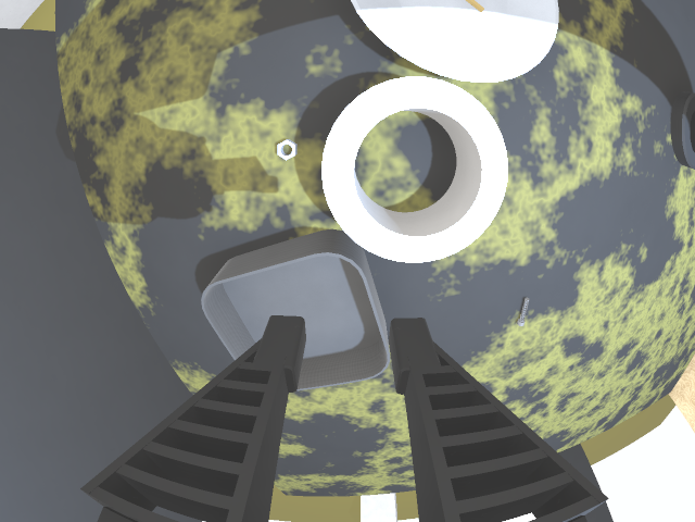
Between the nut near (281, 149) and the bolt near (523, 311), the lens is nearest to the nut.
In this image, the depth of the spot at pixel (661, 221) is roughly 20.6 cm.
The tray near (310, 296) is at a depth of 25.3 cm.
